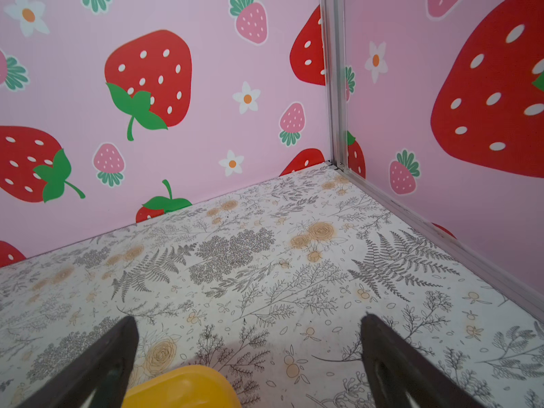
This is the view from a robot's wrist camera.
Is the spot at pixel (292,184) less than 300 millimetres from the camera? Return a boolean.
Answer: False
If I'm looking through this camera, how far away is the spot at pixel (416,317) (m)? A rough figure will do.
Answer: 0.26 metres.
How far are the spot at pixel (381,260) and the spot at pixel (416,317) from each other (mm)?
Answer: 77 millimetres.
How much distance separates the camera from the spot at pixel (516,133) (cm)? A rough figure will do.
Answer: 27 centimetres.
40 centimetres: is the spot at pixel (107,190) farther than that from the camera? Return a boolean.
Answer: True
